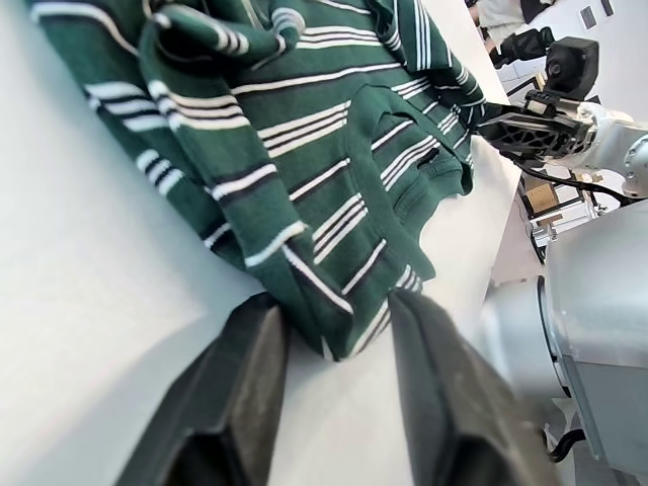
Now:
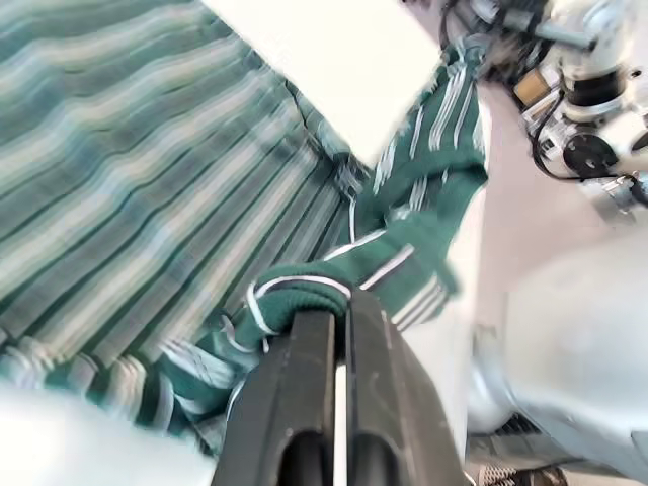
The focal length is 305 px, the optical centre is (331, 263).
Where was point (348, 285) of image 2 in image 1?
moved
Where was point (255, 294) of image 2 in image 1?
moved
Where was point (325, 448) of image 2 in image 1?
on the gripper
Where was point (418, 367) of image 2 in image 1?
on the gripper
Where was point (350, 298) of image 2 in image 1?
moved
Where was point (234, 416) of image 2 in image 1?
on the gripper
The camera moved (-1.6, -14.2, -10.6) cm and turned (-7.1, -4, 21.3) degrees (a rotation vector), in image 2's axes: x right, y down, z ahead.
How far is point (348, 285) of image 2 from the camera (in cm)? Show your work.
Same point in image 1: it moved, so can't triangulate
Depth ≈ 8.8 cm
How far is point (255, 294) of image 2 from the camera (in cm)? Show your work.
Same point in image 1: it moved, so can't triangulate
Depth ≈ 8.4 cm
